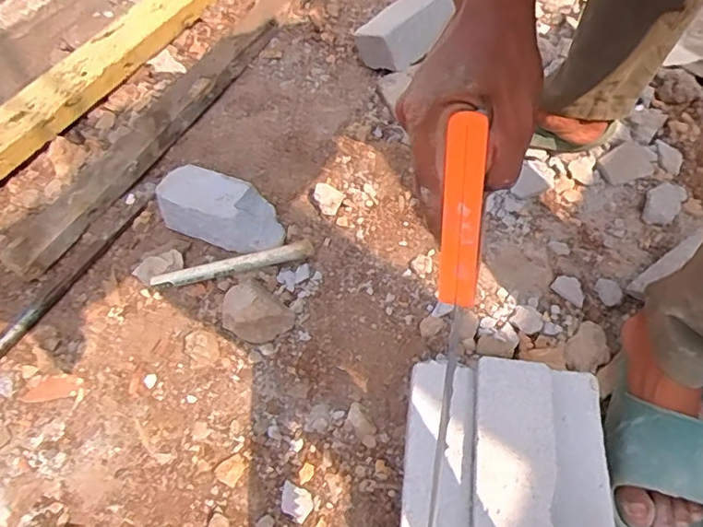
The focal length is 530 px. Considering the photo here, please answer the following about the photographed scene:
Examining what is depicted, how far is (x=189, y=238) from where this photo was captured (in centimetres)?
82.7

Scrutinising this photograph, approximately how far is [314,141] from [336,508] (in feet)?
1.848

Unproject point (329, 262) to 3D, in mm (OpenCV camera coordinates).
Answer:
(-31, -2, 764)

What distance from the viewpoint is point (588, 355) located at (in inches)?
26.35

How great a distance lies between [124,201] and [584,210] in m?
0.734

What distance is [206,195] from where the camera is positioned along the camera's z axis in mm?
768

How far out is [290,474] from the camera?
2.084 feet

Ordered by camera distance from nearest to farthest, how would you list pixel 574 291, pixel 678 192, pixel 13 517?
pixel 13 517 → pixel 574 291 → pixel 678 192

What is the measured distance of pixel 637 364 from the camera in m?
0.602

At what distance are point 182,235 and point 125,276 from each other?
0.104m

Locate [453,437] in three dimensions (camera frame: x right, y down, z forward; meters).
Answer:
(0.106, 0.180, 0.554)

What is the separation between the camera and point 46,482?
24.95 inches

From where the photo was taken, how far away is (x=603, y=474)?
52.7 centimetres

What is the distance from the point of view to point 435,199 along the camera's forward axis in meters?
0.318

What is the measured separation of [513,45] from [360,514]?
512 mm

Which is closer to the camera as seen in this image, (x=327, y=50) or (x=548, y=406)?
(x=548, y=406)

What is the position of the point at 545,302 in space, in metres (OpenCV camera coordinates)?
(0.261, 0.053, 0.718)

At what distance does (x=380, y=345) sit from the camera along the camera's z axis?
69.0 cm

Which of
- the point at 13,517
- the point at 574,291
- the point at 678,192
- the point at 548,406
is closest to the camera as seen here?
the point at 548,406

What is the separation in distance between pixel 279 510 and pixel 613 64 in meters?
0.665

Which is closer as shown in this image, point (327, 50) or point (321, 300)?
point (321, 300)

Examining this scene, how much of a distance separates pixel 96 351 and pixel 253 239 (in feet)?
0.848

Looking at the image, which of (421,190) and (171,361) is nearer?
(421,190)
